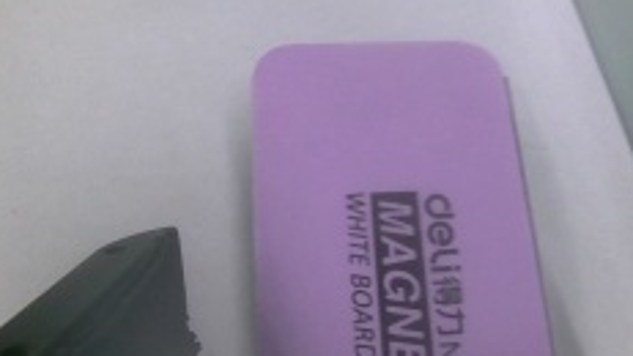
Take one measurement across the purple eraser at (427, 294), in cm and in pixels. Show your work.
Real size ≈ 4.9 cm
Opposite edges: (259, 298), (541, 292)
Apparent size = √((541 - 259)² + (298 - 292)²) = 282 px
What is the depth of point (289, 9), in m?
0.15
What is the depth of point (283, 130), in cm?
10.9
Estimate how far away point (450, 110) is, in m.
0.11
